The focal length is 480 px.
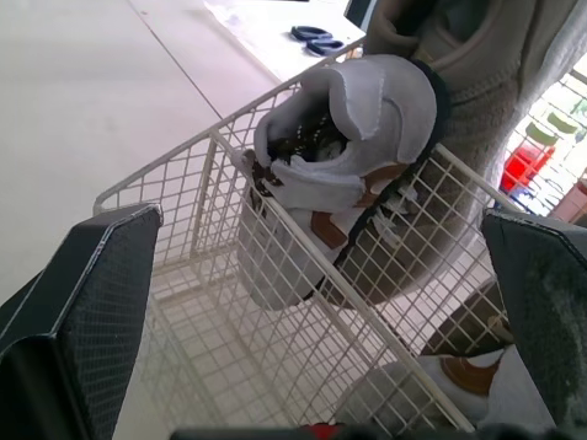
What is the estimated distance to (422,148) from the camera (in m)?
0.213

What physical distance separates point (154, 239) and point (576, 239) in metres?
0.078

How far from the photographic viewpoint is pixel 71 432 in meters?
0.066

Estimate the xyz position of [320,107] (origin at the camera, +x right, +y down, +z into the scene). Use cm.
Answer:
(1.1, -4.7, 20.1)

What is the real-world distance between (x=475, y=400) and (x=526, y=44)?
5.76 inches

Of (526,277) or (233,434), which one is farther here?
(526,277)

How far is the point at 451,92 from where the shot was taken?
0.216 m

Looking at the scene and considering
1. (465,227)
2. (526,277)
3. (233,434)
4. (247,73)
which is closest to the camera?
(233,434)

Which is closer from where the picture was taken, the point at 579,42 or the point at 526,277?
the point at 526,277

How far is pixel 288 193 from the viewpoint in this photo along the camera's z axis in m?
0.212

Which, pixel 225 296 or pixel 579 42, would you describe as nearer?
pixel 579 42

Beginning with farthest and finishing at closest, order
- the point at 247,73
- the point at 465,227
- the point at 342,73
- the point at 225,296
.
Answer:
1. the point at 247,73
2. the point at 225,296
3. the point at 465,227
4. the point at 342,73

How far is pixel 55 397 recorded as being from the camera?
0.063 m

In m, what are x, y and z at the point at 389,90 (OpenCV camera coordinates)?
(0.038, -0.052, 0.191)

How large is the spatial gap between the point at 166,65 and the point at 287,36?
235 mm

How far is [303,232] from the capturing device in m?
0.215

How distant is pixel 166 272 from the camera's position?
0.361 m

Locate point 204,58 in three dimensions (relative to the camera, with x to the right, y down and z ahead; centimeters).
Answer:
(-11.3, -20.6, 60.7)

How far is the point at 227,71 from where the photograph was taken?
1.968 feet

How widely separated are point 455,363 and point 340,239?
0.262 feet

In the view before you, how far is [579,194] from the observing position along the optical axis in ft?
1.567

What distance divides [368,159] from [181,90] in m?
0.390

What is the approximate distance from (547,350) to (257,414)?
250mm
